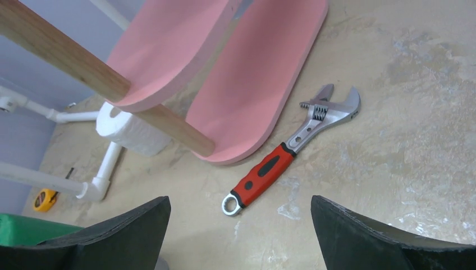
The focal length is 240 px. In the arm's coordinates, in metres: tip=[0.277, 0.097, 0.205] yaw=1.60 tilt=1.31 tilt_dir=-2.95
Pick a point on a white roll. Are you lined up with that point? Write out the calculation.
White roll: at (123, 127)
Spot straight below the gripper: (320, 239)
Error right in the image ~ -0.278 m
Error up in the image ~ 0.186 m
Image right, in the arm's axes = (cos(yaw), sin(yaw)) = (cos(1.60), sin(1.60)) = (-0.029, 1.000)
Image up, in the arm's axes = (-sin(yaw), cos(yaw)) = (-1.000, -0.029)
Move = error right * image right + error up * image up = -0.278 * (-0.029, 1.000) + 0.186 * (-1.000, -0.029) = (-0.178, -0.283) m
New position = tip + move = (0.277, 0.097) + (-0.178, -0.283) = (0.099, -0.186) m
Length of the move = sqrt((-0.178)**2 + (-0.283)**2) = 0.334 m
Lined up (within 0.02 m)? 0.334 >= 0.02, so no
